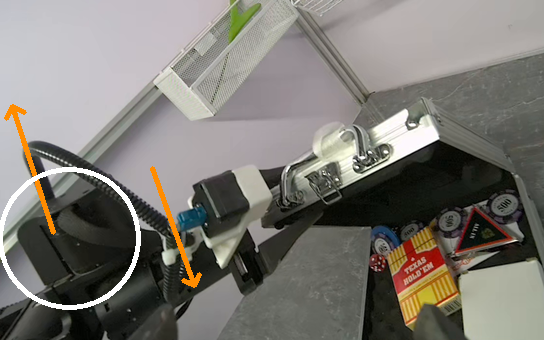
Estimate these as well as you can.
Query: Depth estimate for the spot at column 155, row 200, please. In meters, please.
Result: 0.667 m
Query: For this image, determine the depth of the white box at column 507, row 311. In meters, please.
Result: 0.260 m
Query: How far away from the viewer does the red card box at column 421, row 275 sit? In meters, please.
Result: 0.338 m
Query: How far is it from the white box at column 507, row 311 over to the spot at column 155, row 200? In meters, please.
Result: 0.584 m
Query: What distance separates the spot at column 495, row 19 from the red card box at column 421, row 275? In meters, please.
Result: 0.440 m
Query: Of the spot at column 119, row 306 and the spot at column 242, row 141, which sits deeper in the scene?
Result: the spot at column 242, row 141
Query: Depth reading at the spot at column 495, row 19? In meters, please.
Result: 0.510 m
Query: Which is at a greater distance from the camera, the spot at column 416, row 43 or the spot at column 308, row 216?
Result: the spot at column 416, row 43
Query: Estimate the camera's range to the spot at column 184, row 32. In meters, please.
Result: 0.681 m
